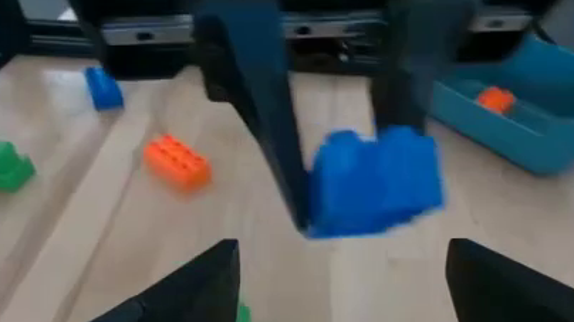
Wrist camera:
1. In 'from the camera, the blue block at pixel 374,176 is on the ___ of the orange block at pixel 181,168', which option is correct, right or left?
right
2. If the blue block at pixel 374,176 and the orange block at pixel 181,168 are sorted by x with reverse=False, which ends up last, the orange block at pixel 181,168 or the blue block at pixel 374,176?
the blue block
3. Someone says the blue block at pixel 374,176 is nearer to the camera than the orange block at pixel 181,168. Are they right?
yes
